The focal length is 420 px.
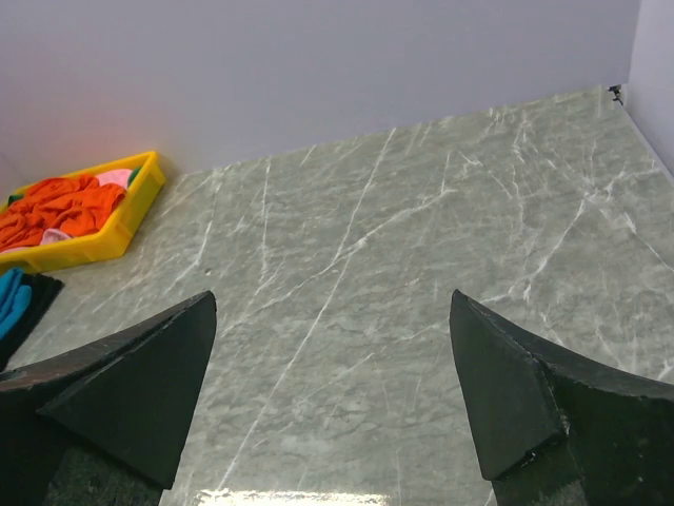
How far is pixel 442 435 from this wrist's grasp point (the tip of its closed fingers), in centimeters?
27.1

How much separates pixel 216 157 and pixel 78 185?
0.951 feet

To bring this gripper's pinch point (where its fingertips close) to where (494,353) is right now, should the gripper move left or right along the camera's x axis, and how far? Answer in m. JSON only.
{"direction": "right", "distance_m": 0.042}

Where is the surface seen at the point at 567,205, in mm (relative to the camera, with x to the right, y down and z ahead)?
(266, -56, 493)

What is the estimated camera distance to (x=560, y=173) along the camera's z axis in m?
0.53

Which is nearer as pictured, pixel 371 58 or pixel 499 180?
pixel 499 180

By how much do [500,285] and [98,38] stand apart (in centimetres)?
73.1

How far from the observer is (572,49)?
1.990ft

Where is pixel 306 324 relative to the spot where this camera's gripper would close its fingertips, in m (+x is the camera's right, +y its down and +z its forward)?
(-0.040, 0.067, 0.340)

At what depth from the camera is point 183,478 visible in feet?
1.33

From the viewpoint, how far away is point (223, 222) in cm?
68.3

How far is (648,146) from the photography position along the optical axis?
519 mm

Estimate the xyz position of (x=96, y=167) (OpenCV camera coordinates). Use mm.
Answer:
(-525, -178, 864)

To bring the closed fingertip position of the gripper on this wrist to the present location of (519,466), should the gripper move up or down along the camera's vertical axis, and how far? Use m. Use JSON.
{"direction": "down", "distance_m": 0.028}

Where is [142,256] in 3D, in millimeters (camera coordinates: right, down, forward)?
(-339, 9, 689)

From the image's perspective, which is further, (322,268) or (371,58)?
(371,58)

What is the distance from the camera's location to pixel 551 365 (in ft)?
0.27

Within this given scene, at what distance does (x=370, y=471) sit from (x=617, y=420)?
1.140ft

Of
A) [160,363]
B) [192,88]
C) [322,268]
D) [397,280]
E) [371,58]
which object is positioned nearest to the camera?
[160,363]

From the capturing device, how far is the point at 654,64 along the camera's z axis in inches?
21.42

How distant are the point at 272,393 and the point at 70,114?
704mm

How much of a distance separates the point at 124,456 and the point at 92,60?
0.82 m

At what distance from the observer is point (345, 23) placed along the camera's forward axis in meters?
0.62

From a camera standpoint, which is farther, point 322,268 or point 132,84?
point 132,84

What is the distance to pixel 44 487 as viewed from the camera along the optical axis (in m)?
0.07

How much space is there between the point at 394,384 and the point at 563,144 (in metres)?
0.41

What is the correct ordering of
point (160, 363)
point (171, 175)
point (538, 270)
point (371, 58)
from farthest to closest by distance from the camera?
point (171, 175) > point (371, 58) > point (538, 270) > point (160, 363)
